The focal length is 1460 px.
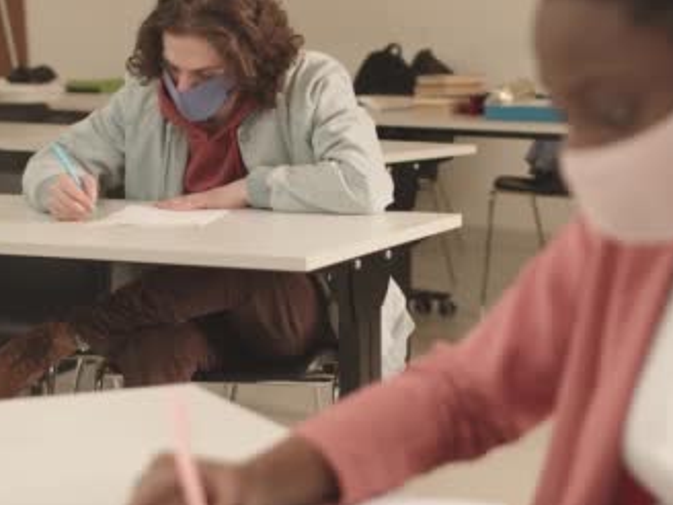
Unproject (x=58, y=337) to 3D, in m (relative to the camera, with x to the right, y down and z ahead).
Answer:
(-0.59, 0.18, 3.15)

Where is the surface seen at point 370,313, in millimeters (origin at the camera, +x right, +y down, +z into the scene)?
(68, 121, 2934)

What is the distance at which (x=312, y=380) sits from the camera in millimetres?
3052

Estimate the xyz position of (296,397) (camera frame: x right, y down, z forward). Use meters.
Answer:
(-0.12, 0.43, 4.35)

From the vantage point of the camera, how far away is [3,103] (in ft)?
19.5

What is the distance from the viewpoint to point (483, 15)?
777cm

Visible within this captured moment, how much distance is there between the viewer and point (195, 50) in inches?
124

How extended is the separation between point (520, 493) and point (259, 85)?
1078 mm

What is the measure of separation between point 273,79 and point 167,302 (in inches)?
21.6

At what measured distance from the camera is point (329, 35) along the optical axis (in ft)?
27.9

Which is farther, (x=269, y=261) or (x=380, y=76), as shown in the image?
(x=380, y=76)

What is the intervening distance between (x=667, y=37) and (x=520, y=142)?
6.75 meters

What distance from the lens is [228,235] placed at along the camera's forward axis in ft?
9.36

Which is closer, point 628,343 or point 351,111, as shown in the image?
point 628,343

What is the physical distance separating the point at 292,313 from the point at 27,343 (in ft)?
1.86

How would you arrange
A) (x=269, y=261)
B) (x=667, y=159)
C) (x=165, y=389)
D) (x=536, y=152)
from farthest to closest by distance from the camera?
(x=536, y=152) > (x=269, y=261) > (x=165, y=389) > (x=667, y=159)

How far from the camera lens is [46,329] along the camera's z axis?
316cm

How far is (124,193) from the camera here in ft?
11.7

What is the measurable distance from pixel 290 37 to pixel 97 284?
2.56ft

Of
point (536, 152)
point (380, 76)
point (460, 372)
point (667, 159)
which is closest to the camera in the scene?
point (667, 159)

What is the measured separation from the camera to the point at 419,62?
24.8 feet

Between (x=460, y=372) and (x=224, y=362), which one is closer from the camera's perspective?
(x=460, y=372)

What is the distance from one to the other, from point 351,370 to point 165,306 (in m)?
0.44
